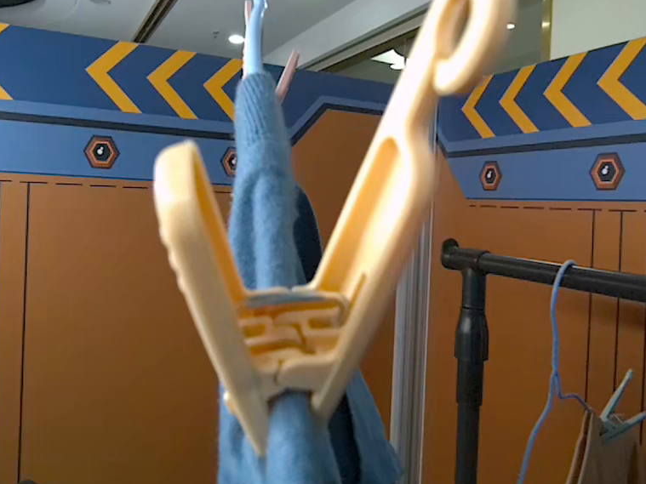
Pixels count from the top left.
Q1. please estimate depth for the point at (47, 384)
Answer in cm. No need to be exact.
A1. ~78 centimeters

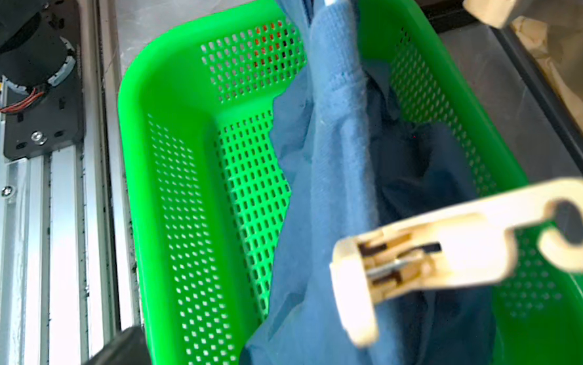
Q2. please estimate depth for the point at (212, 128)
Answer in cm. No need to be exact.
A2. ~46 centimeters

